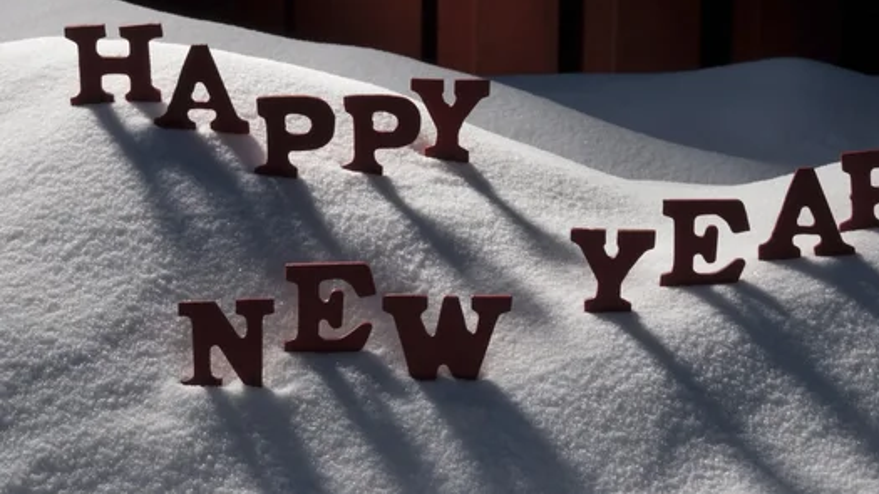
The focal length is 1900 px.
Operator: Quick one: depth of the red wooden letter seen at 446,334?
Robot: Maybe 110.9 cm.
